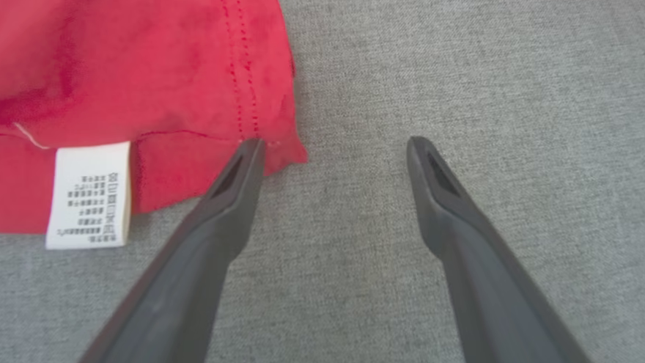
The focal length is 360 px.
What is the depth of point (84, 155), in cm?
11.4
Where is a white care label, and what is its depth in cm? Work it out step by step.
Position in the image: (89, 194)
Edges: (88, 147), (88, 248)
Apparent size = 248 - 147 = 101 px
Actual size ≈ 3.2 cm
Distance from the camera = focal length × actual size / apparent size = 360 × 3.2 / 101 = 11.4 cm
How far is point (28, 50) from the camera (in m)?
0.106
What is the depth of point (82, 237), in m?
0.109
